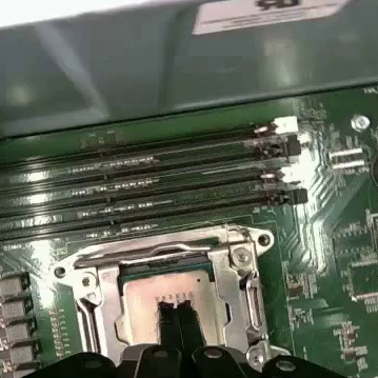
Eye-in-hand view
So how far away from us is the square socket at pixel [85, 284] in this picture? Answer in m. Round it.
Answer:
approx. 0.19 meters
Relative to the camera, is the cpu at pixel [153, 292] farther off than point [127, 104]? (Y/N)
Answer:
Y
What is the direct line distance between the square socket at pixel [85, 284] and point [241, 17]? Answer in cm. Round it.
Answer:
approx. 14 centimeters
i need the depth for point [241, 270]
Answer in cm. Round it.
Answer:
approx. 19 centimeters
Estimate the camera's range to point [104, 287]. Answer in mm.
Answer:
approx. 184 millimeters
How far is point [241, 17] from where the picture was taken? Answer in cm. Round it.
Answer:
approx. 8 centimeters
